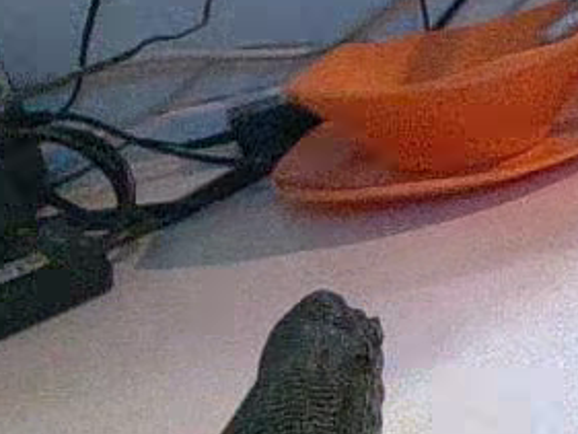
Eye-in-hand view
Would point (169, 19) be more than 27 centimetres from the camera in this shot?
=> yes
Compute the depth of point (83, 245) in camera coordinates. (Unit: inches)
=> 16.1 inches
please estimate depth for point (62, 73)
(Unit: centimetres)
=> 64.4 centimetres
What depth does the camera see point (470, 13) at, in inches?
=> 24.8 inches
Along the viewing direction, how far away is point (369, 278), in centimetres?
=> 33.7 centimetres
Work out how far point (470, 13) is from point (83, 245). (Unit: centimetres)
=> 36.2 centimetres
